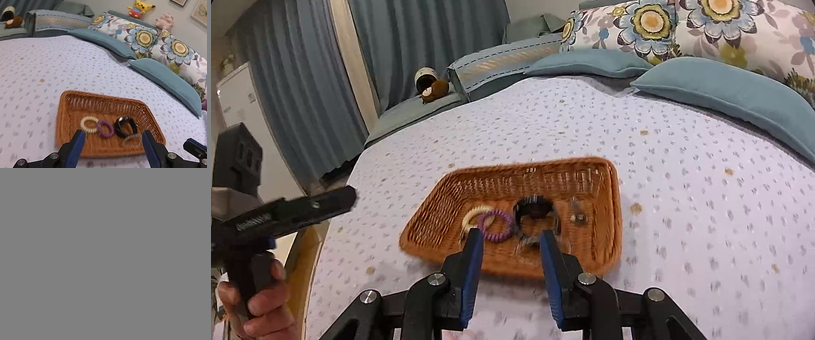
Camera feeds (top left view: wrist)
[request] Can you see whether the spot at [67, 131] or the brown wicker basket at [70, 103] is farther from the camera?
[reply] the brown wicker basket at [70, 103]
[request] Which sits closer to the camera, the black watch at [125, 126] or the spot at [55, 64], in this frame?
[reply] the black watch at [125, 126]
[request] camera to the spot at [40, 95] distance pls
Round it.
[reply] roughly 36 centimeters
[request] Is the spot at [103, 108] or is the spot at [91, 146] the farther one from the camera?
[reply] the spot at [103, 108]
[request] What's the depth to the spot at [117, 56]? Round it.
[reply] roughly 91 centimeters
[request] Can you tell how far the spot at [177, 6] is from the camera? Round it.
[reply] roughly 94 centimeters
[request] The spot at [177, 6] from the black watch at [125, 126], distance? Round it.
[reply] roughly 139 centimeters
